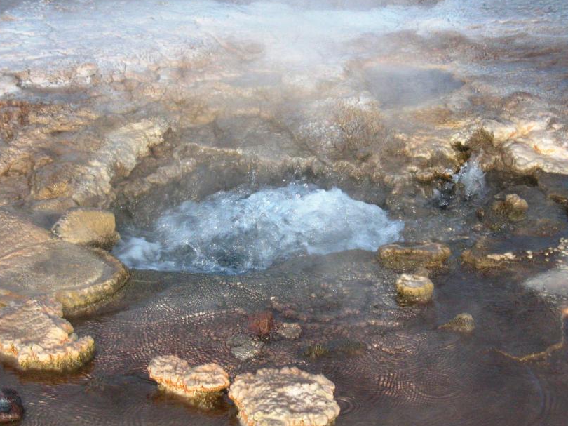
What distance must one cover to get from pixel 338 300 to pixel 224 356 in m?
0.68

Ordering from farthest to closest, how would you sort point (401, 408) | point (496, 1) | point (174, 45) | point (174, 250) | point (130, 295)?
point (496, 1) > point (174, 45) > point (174, 250) > point (130, 295) > point (401, 408)

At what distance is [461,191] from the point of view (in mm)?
3908

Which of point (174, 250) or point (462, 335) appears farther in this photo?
point (174, 250)

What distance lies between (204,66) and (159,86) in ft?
1.60

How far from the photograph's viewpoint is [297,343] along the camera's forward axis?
2.64m

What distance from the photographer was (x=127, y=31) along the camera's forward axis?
5.26m

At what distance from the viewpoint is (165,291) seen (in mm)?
2971

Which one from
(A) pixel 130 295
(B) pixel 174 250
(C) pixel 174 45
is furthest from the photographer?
(C) pixel 174 45

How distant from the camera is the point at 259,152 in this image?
420 centimetres

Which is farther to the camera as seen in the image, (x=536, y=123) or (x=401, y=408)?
(x=536, y=123)

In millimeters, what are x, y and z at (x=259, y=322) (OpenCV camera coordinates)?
(-106, 478, 2692)

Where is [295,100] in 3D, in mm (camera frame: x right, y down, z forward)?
(87, -835, 4594)

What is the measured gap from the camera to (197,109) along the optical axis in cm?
448

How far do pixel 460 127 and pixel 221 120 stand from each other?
1682 mm

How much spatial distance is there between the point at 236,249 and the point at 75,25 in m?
2.87

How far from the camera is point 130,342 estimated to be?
262 cm

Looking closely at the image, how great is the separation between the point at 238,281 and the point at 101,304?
2.15 ft

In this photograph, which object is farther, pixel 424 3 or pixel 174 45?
pixel 424 3

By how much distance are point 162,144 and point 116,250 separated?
0.98m

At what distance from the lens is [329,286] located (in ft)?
10.00

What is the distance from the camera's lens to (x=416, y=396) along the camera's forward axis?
2.32 metres

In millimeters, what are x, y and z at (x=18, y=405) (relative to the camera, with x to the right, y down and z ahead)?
(-964, 701, 2249)
